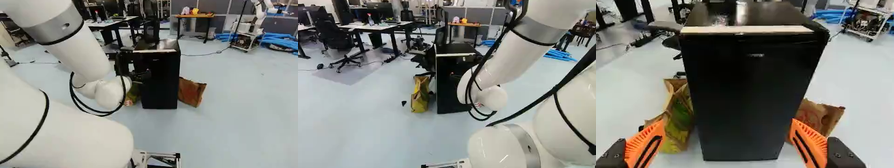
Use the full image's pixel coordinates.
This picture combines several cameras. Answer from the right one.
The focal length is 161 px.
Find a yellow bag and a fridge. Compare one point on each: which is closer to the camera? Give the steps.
Yellow bag: at (678, 123), depth ≈ 103.5 cm
Fridge: at (746, 123), depth ≈ 74.2 cm
Compare the depths: 74.2 < 103.5
Closer: fridge
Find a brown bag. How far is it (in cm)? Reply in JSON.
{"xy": [820, 115], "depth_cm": 94.6}
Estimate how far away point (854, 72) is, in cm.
167.7
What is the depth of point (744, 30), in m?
0.509
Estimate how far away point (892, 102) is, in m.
1.353
